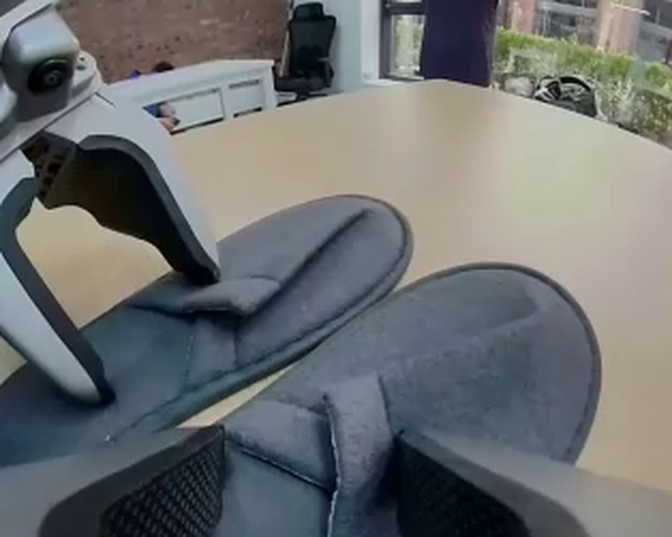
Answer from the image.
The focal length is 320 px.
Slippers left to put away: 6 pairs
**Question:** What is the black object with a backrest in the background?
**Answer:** It is an office chair.

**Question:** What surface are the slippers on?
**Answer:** They are on a smooth, light wood-coloured table.

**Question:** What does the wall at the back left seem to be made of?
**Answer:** Reddish-brown brick

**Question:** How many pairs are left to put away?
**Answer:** There are 6 pairs left to put away.

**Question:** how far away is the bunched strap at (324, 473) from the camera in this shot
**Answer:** 9.0 centimeters

